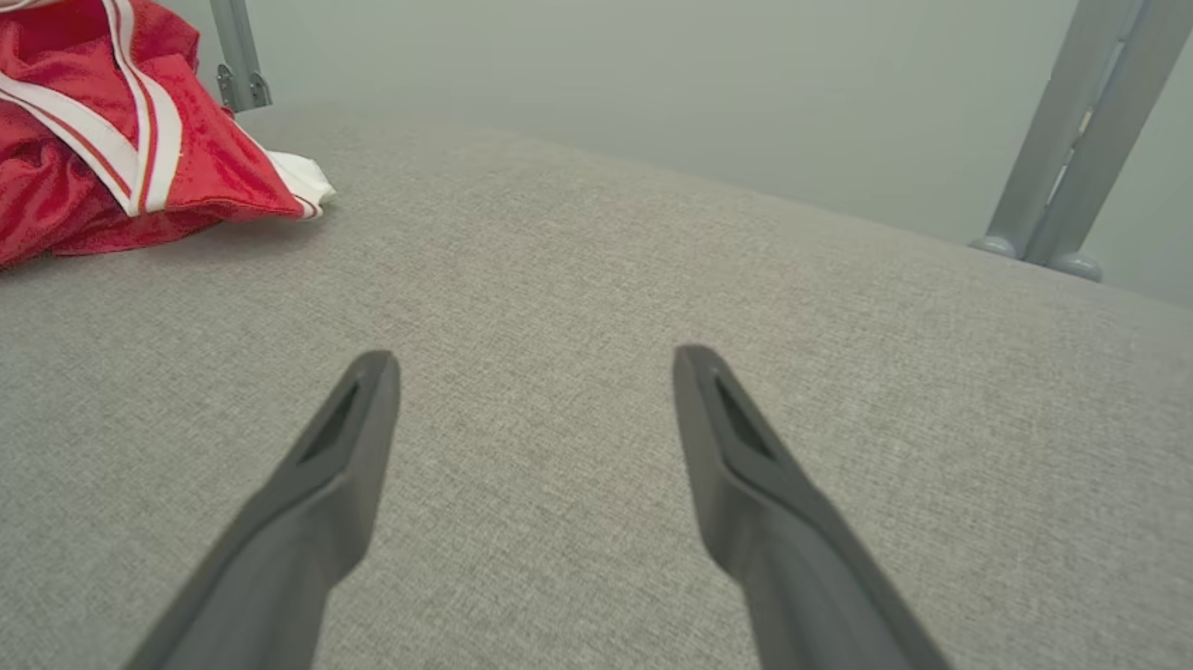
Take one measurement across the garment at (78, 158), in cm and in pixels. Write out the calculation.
Physical span ~ 15.8 cm
Edges: (4, 265), (177, 17)
Apparent span = sqrt((177 - 4)**2 + (265 - 17)**2) = 302 px
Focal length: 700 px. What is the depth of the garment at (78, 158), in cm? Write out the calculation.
Depth = focal length * physical span / apparent span = 700 * 15.8 / 302 = 36.6 cm
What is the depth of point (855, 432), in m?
0.23
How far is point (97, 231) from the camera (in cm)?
35.4
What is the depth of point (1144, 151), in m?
0.52
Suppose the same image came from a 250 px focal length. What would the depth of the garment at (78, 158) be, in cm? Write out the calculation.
Depth = focal length * physical span / apparent span = 250 * 15.8 / 302 = 13.1 cm
